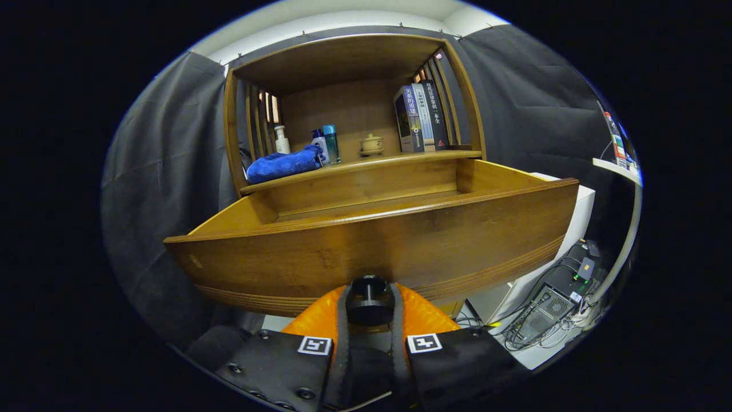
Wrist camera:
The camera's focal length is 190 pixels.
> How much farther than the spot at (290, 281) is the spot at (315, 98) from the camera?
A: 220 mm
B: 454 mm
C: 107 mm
B
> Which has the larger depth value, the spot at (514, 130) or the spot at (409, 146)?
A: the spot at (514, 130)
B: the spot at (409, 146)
A
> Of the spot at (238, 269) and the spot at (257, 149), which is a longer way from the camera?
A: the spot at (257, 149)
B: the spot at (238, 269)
A
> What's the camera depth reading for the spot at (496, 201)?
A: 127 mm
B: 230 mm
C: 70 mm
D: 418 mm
A
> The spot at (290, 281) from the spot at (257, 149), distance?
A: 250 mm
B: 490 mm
B
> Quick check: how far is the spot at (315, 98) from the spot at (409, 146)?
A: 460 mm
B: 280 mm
A
